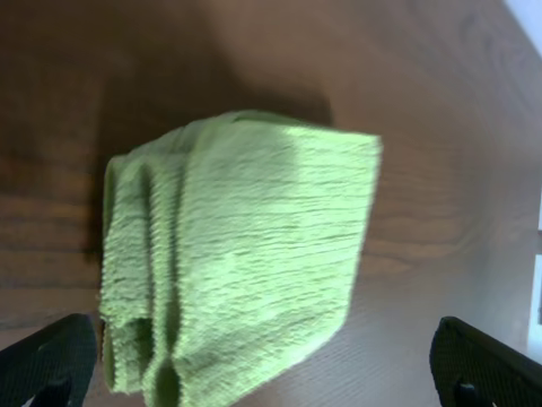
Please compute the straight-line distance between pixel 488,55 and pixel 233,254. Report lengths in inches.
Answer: 19.9in
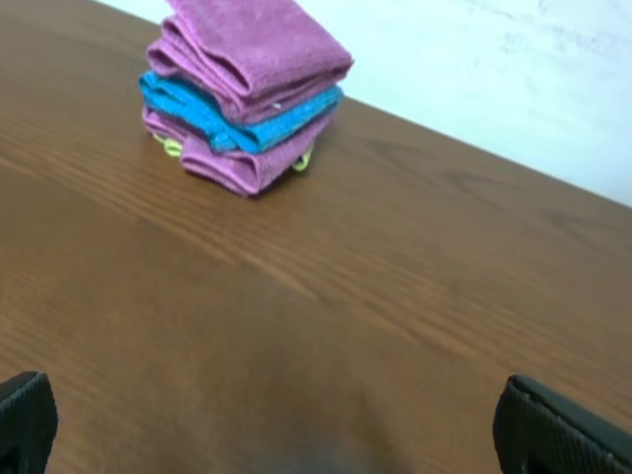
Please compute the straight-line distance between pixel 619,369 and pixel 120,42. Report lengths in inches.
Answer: 23.1in
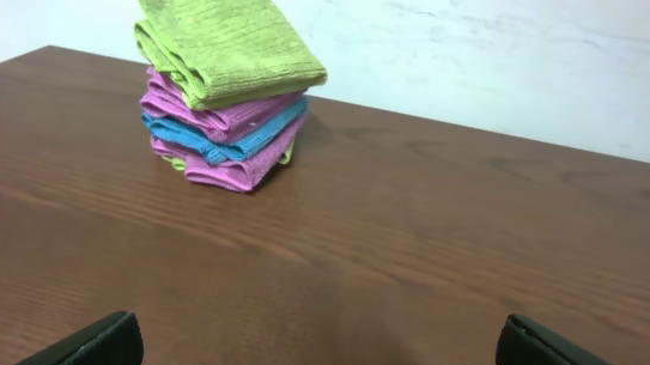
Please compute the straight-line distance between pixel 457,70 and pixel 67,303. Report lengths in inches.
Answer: 22.2in
